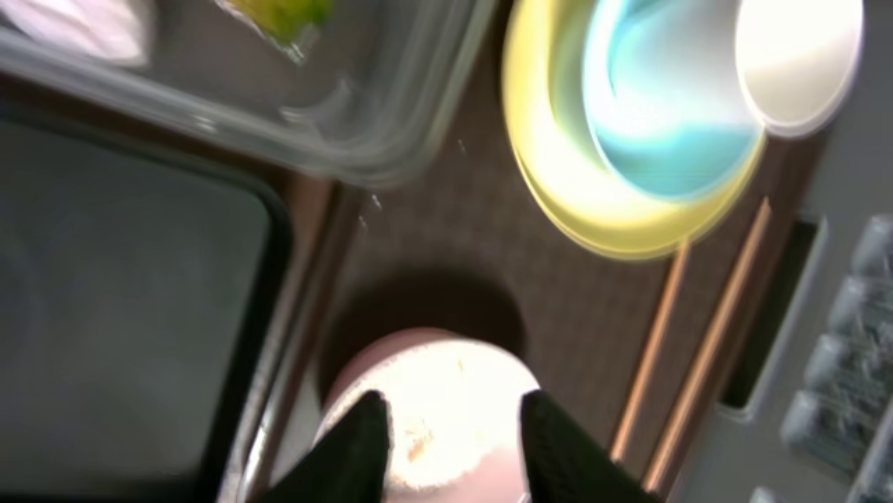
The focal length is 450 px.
To bring the fingertips to the white tissue at (85, 21), the gripper must move 11.7 cm left, 7.5 cm up and 9.1 cm forward.
The arm's lateral step to align the jaws with the white bowl at (438, 398) is 0.7 cm left.
Along the camera's viewing axis, the white bowl at (438, 398) is 25.5 cm out.
